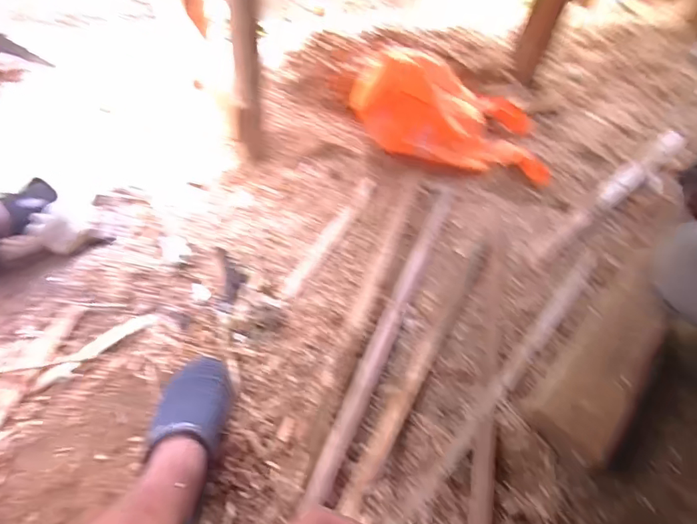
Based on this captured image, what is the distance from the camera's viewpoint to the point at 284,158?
1.14 meters

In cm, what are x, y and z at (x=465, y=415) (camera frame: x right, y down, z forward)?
(18.7, 24.6, 78.1)

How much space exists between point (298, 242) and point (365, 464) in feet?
1.51

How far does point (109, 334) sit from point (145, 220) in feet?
0.95

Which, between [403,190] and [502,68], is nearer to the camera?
[403,190]

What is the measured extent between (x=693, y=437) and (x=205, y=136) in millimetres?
1558

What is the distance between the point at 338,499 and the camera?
0.67 meters

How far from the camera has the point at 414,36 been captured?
1344 millimetres

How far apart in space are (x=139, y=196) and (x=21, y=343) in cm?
41.2

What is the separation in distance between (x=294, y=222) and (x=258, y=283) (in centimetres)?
18.1

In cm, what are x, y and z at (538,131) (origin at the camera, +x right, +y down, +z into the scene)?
(52.9, -36.4, 135.6)

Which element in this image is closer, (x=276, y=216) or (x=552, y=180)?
(x=276, y=216)

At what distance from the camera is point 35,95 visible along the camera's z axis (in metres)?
1.77

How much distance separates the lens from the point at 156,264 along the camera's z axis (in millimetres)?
933

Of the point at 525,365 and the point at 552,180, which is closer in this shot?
the point at 525,365

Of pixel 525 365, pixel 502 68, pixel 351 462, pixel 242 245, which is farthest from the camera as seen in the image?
pixel 502 68

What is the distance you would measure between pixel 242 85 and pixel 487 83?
0.74 m

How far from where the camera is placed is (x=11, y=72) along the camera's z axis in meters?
2.01

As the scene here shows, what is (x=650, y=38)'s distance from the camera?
5.067 feet

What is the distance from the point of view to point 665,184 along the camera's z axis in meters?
1.21

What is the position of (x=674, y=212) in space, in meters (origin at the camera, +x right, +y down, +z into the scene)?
(0.772, -0.118, 1.152)

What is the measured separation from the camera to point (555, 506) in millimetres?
711

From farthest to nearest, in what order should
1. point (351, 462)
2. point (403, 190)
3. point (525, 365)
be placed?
point (403, 190) > point (525, 365) > point (351, 462)
